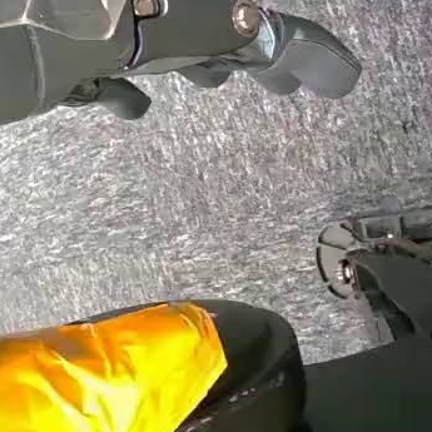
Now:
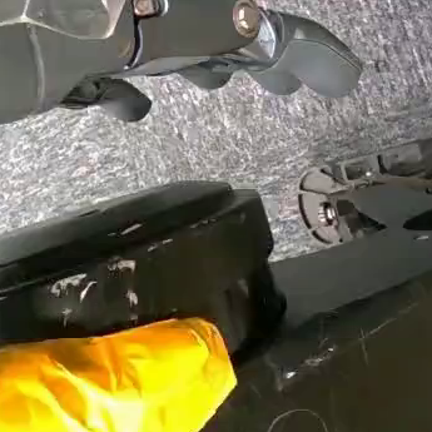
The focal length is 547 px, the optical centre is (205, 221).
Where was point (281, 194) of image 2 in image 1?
[298, 244]
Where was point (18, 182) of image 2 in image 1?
[35, 206]
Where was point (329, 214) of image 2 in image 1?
[347, 273]
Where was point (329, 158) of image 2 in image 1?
[350, 213]
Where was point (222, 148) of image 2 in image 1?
[242, 193]
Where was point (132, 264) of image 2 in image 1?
moved
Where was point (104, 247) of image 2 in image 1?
moved
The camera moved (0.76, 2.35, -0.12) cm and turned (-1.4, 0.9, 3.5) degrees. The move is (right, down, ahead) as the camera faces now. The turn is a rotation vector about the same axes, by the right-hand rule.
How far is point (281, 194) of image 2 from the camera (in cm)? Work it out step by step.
Match in image 1: (298, 244)
Lens distortion: small
With the camera's turn undone = (298, 244) rotated by (1.4, -0.9, -3.5) degrees = (290, 225)
Disparity in y = 225 - 194 = 31 px
Pixels from centre = 225 - 221 = 4 px
Depth = (focal length * move down - pixels from centre * move ahead) / disparity = (547 * 2.35 - 4 * (-0.12)) / 31 = (1285.45 - (-0.48)) / 31 = 1285.93 / 31 = 41.5 cm
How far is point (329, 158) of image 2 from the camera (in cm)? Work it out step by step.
Match in image 1: (350, 213)
Lens distortion: small
With the camera's turn undone = (350, 213) rotated by (1.4, -0.9, -3.5) degrees = (340, 191)
Disparity in y = 191 - 158 = 33 px
Pixels from centre = 191 - 221 = -30 px
Depth = (focal length * move down - pixels from centre * move ahead) / disparity = (547 * 2.35 - (-30) * (-0.12)) / 33 = (1285.45 - 3.6) / 33 = 1281.85 / 33 = 38.8 cm
